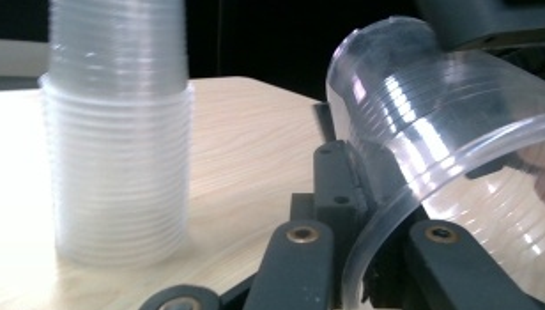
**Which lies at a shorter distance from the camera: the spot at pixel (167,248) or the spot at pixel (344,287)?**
The nearer to the camera, of the spot at pixel (167,248) and the spot at pixel (344,287), is the spot at pixel (344,287).

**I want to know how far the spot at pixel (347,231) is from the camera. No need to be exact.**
The depth at the spot at pixel (347,231) is 77 millimeters.

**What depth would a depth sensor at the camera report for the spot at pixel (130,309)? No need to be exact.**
The camera sees the spot at pixel (130,309) at a depth of 191 millimeters.

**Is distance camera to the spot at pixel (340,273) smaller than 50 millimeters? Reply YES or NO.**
NO

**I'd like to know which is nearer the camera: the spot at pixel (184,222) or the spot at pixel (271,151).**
Of the spot at pixel (271,151) and the spot at pixel (184,222), the one nearer the lens is the spot at pixel (184,222).

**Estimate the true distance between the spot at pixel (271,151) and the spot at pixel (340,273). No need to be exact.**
The distance from the spot at pixel (271,151) to the spot at pixel (340,273) is 318 millimeters.

